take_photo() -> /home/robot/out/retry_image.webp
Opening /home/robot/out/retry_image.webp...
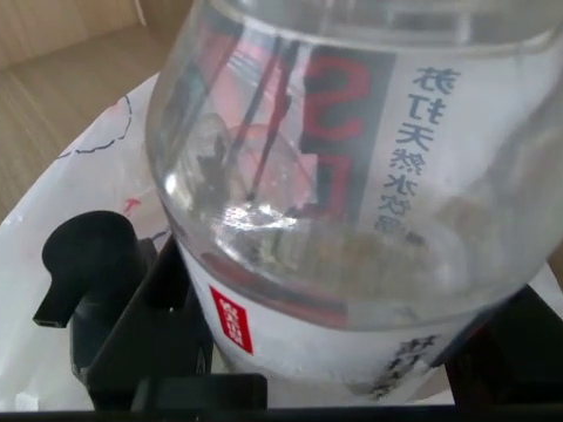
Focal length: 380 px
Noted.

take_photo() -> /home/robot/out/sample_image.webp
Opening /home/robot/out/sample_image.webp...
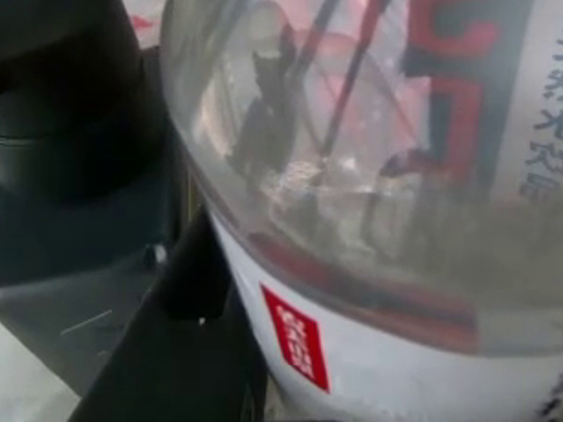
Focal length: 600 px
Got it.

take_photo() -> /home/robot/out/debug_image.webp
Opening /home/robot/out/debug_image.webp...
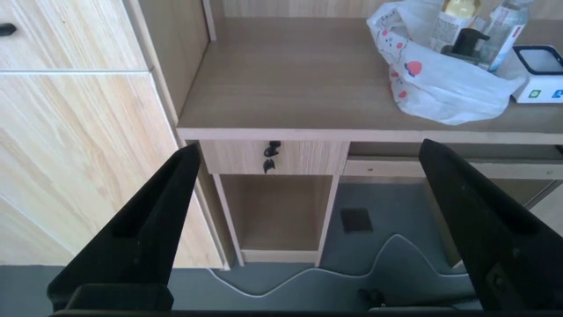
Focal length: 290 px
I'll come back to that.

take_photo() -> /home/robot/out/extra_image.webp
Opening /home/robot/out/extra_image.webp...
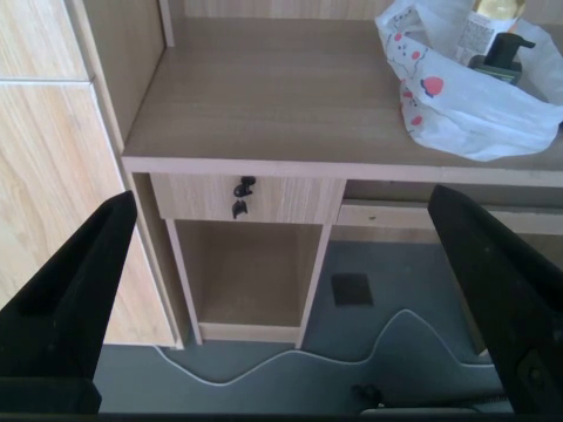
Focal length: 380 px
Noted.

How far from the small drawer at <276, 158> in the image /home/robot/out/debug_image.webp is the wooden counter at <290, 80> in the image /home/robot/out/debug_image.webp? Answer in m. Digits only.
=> 0.175
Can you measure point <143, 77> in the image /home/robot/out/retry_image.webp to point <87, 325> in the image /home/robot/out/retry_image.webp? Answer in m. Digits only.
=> 0.429
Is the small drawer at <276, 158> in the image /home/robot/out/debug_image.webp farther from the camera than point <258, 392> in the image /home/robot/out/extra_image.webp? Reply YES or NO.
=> NO
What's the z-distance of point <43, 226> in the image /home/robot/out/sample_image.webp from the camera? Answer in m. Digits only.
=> 0.104
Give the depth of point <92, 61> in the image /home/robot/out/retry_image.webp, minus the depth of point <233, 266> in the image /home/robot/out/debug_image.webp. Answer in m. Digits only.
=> -0.523
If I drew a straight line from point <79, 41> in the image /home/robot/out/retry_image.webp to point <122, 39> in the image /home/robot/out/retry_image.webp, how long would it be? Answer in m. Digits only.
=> 0.061
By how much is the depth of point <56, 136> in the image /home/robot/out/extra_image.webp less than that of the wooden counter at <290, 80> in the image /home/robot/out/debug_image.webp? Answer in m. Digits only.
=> 0.134
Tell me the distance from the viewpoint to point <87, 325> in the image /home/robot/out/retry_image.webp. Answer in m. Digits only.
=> 0.138
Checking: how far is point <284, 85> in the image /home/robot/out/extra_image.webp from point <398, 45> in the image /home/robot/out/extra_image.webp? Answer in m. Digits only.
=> 0.187
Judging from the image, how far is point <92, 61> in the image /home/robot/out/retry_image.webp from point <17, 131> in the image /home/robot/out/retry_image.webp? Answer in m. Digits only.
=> 0.167
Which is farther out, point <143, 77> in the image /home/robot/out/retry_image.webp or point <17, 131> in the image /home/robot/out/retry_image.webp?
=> point <143, 77> in the image /home/robot/out/retry_image.webp
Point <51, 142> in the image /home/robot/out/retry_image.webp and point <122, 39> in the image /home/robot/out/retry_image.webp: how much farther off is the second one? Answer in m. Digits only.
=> 0.169
